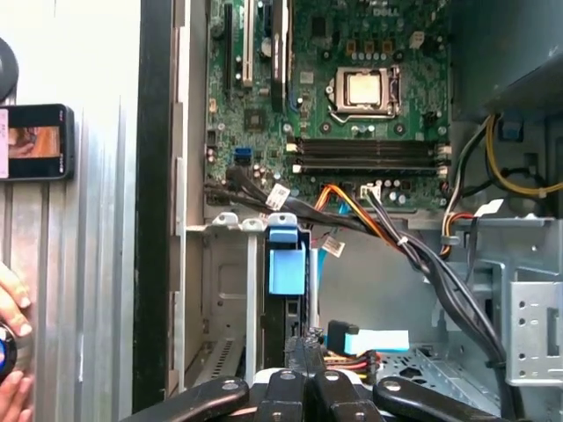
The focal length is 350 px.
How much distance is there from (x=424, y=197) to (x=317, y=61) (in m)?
0.175

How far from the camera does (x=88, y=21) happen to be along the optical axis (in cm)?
36.9

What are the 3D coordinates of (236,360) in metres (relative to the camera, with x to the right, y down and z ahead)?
(-0.038, 0.122, 0.291)

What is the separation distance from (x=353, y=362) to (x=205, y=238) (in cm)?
20.6

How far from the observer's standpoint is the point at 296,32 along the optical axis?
35.2 cm

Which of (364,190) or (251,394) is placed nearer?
(251,394)

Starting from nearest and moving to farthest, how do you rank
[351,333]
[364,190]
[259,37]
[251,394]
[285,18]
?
[251,394], [351,333], [285,18], [364,190], [259,37]

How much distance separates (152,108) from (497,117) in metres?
0.320

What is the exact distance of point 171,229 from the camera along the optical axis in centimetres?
19.5

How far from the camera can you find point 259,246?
212 mm

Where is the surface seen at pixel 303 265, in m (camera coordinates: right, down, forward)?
(0.013, 0.030, 0.208)

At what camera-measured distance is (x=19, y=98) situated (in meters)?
0.367

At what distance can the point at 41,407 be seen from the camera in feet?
1.187

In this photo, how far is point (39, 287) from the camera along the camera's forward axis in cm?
36.3

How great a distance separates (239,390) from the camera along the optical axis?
10.2 cm

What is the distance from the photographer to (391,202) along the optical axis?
350 millimetres

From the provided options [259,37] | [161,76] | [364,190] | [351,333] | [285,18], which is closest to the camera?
[351,333]

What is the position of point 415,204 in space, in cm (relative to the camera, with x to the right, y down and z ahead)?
(13.6, -1.1, 35.1)

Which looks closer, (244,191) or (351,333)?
(351,333)

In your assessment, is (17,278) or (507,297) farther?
(17,278)

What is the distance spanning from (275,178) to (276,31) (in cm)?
12.9

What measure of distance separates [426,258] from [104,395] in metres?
0.351

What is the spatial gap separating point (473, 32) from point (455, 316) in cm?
26.1
